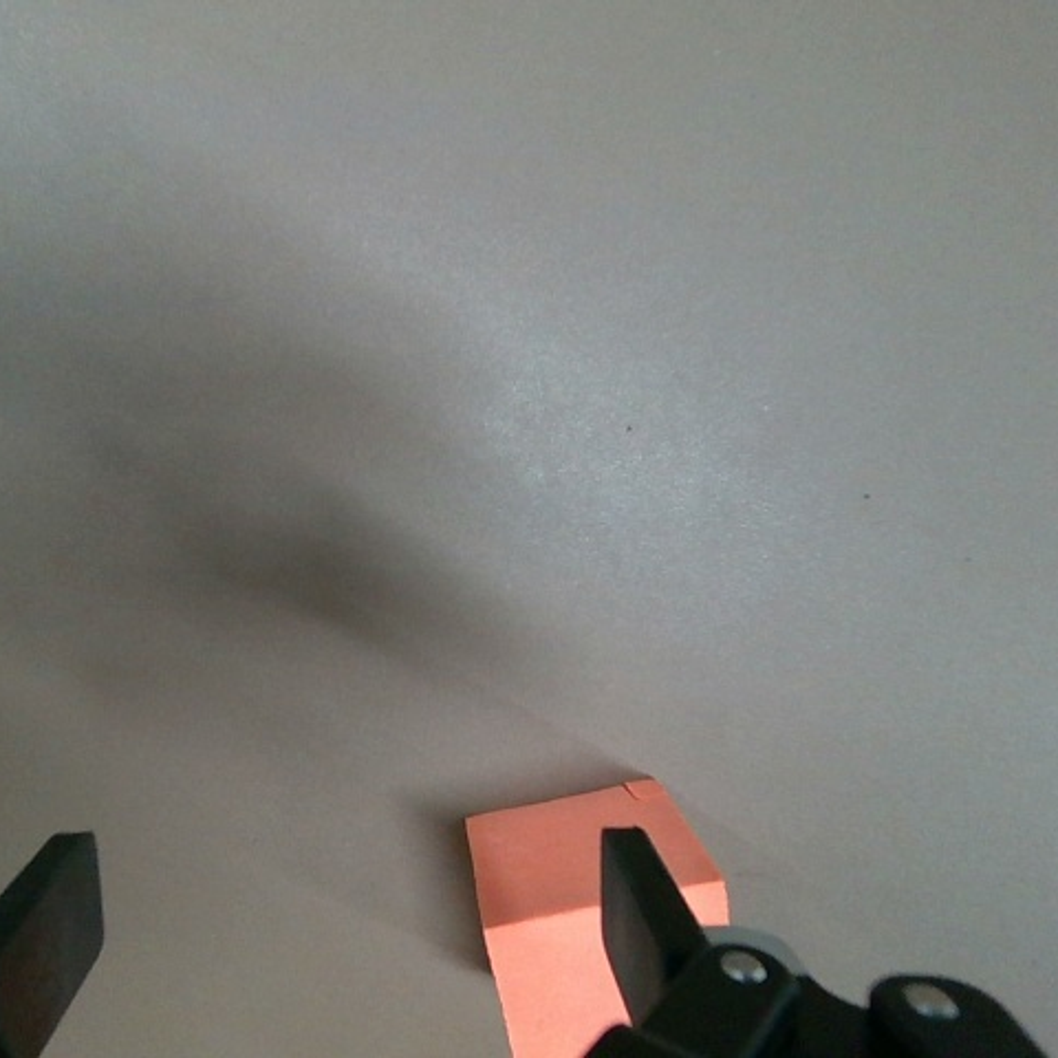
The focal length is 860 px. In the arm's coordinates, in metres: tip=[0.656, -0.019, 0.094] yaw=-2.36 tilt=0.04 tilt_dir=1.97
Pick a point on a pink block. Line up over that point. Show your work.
Pink block: pixel (538, 849)
Going straight down, the gripper lands at: (374, 676)
Offset right in the image: about 0.048 m
Offset up in the image: about -0.043 m
Image right, in the arm's axes = (cos(yaw), sin(yaw)) = (cos(-2.36), sin(-2.36)) = (-0.710, -0.704)
Image up, in the arm's axes = (-sin(yaw), cos(yaw)) = (0.704, -0.710)
Move = offset right * image right + offset up * image up = 0.048 * (-0.710, -0.704) + (-0.043) * (0.704, -0.710) = (-0.064, -0.003) m
Target = tip + move = (0.656, -0.019) + (-0.064, -0.003) = (0.592, -0.022) m
Distance to move = sqrt((-0.064)^2 + (-0.003)^2) = 0.064 m
Lined up before the move (within 0.02 m)? 0.064 >= 0.02, so no
